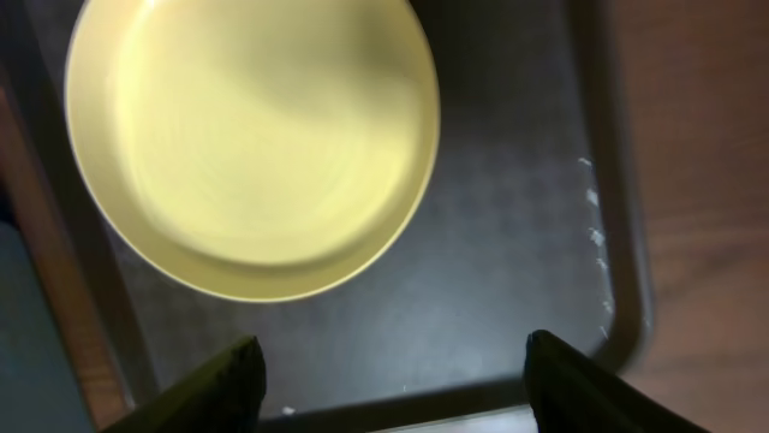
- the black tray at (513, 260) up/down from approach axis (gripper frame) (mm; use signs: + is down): 42
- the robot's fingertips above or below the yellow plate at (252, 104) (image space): below
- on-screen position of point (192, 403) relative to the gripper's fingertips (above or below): below
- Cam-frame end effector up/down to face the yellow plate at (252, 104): up
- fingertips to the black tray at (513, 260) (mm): 137
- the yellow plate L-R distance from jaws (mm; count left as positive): 71
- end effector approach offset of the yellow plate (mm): 142
